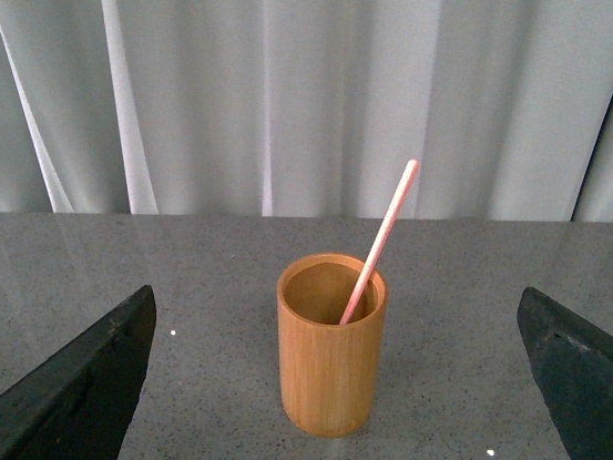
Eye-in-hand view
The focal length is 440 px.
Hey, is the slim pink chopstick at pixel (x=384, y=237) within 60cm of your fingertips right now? Yes
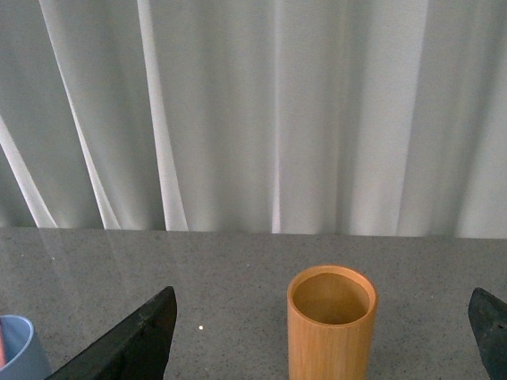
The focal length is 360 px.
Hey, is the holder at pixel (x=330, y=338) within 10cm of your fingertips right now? No
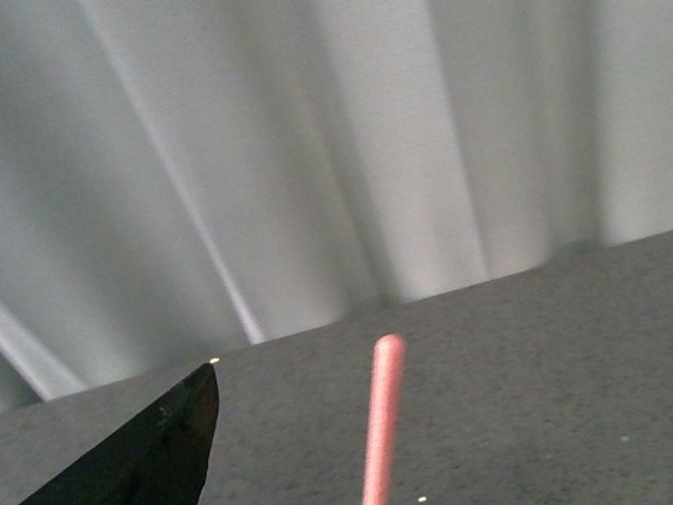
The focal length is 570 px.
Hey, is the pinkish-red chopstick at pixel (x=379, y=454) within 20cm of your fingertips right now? Yes
